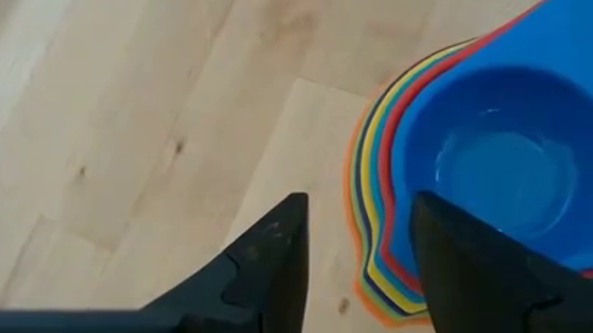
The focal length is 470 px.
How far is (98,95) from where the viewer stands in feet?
0.733

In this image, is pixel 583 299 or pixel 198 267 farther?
pixel 198 267

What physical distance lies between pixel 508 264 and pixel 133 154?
0.581 feet

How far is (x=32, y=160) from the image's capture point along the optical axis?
0.741 feet

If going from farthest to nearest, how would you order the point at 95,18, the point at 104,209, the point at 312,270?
the point at 95,18
the point at 104,209
the point at 312,270

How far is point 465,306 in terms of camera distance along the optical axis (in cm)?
7.8

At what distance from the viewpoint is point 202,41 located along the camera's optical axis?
0.702 feet

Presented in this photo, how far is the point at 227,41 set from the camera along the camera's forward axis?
0.210 m

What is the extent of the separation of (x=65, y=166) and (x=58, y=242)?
1.36 inches

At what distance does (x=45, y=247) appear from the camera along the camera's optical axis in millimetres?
214

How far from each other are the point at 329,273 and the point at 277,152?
0.052 m

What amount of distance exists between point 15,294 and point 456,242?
0.205 metres

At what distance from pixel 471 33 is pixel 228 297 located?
0.157m

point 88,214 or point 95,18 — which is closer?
point 88,214

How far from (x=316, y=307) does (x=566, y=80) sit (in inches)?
4.48

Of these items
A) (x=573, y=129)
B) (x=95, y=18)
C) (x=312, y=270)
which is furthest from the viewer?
(x=95, y=18)

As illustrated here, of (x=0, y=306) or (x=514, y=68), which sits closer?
(x=514, y=68)

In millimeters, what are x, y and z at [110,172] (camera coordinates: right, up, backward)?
(-83, -2, -213)

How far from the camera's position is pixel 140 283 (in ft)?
0.648

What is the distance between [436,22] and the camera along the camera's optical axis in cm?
18.5

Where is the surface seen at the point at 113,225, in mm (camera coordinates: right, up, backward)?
(-78, -25, -207)

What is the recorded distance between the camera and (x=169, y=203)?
20.1cm

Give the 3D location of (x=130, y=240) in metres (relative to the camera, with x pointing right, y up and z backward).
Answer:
(-0.070, -0.031, -0.203)
